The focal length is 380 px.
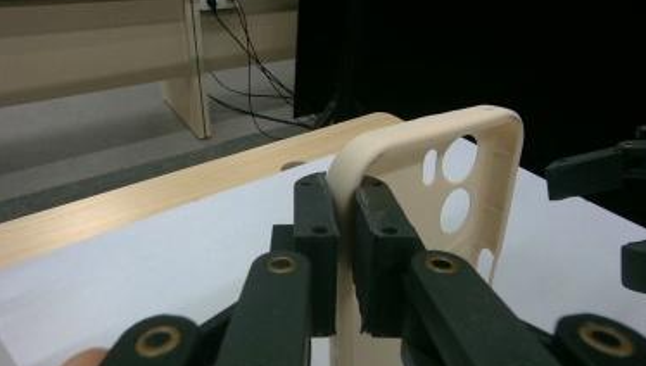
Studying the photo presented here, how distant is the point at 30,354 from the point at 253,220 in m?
0.212

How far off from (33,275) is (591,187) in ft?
1.407

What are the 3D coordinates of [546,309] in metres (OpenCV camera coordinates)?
(0.197, 0.112, 0.338)

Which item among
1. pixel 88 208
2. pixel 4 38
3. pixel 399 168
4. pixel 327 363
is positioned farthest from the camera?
pixel 4 38

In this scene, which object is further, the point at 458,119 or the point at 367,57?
the point at 367,57

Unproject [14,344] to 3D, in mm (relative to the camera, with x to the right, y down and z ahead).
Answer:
(-226, 119, 264)

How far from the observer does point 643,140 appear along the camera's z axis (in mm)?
223

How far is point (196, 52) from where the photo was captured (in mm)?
1566

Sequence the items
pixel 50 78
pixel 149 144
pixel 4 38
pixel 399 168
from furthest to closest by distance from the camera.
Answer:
pixel 149 144
pixel 50 78
pixel 4 38
pixel 399 168

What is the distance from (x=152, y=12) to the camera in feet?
4.609

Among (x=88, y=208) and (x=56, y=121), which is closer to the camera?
(x=88, y=208)

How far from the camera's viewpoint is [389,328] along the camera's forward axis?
0.086m

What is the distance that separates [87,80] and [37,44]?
194 mm

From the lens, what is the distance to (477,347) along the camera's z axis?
0.053m

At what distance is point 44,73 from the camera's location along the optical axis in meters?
1.306

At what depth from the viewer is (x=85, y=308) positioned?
294mm

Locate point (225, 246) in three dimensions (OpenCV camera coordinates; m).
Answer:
(-0.096, 0.062, 0.364)

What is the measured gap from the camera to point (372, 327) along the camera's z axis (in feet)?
0.283

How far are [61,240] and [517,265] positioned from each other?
18.33 inches

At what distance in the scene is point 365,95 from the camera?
1.517m

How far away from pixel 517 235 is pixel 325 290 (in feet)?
1.279

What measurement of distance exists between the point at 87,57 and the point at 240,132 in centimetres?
75.4

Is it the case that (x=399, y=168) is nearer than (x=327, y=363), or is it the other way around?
(x=399, y=168)
